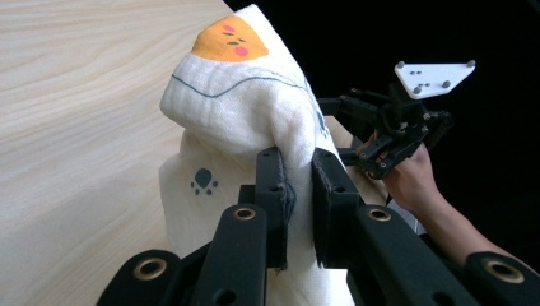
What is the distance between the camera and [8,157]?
0.591 ft

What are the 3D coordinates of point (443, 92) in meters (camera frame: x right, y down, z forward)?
(0.176, -0.062, 0.278)

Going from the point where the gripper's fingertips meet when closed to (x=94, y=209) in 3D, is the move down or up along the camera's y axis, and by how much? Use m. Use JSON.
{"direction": "down", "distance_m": 0.032}

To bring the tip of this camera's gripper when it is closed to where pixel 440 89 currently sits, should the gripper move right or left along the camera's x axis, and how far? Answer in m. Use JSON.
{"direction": "right", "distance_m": 0.163}

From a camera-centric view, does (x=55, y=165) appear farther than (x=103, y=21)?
No

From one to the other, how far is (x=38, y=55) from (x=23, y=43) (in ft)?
0.044

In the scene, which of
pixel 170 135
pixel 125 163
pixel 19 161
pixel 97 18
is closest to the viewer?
pixel 19 161

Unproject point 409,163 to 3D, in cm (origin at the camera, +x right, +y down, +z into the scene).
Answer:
(17.4, 1.3, 34.4)

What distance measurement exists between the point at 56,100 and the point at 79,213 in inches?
3.83

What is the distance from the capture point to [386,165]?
29.0 cm

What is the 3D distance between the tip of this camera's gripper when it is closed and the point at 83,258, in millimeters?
155

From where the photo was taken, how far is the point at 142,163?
0.231m

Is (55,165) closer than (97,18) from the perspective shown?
Yes

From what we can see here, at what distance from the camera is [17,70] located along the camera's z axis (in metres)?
0.212

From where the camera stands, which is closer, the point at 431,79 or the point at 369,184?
the point at 431,79

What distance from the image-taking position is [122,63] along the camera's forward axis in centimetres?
27.5

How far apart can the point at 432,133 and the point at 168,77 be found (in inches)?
12.14

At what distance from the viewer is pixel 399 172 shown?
35.9 cm

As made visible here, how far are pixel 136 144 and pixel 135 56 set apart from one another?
0.110 m

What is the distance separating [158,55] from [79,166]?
161mm

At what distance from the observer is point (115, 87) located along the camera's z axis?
25.5 cm

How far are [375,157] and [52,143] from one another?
0.287 meters

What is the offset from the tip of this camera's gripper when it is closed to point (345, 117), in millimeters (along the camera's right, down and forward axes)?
(87, -53, 241)

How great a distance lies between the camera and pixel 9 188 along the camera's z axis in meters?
0.173

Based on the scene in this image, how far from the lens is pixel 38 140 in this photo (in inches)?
7.70

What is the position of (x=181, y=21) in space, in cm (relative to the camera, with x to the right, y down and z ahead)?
(-11.8, -17.6, 36.6)

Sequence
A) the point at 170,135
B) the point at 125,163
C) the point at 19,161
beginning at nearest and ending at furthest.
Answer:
the point at 19,161 < the point at 125,163 < the point at 170,135
